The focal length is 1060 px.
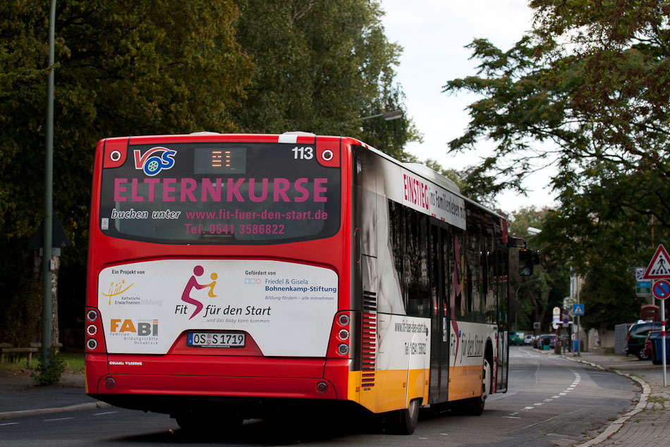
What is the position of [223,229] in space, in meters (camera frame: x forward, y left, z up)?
(10.76, 1.13, -0.06)

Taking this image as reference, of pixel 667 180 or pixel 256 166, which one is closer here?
pixel 256 166

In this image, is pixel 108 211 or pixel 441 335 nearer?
pixel 108 211

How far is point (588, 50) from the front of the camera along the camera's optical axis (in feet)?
58.3

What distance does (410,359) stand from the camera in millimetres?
12580

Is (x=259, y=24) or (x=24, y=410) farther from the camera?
(x=259, y=24)

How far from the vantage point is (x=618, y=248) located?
37.9 m

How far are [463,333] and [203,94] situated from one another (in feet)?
43.4

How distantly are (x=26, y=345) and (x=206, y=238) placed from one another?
19518 mm

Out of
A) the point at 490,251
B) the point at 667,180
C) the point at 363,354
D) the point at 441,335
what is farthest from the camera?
the point at 667,180

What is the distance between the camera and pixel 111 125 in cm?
2604

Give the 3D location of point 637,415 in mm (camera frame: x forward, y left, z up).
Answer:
(17886, -5094, -3232)

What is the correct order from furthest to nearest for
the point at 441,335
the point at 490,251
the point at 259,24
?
the point at 259,24 > the point at 490,251 > the point at 441,335

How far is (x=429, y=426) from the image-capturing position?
15127 mm

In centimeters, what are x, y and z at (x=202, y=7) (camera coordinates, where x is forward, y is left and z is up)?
(2645, 330, 539)

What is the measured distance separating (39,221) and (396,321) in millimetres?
14157

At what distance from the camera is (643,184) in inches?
1370

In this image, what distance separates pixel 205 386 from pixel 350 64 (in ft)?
114

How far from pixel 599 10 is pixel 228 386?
371 inches

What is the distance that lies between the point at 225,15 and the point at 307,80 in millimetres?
13735

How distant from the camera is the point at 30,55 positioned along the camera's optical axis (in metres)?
22.0

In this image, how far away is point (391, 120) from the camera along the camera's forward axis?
50981mm

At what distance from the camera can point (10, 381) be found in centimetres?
2241
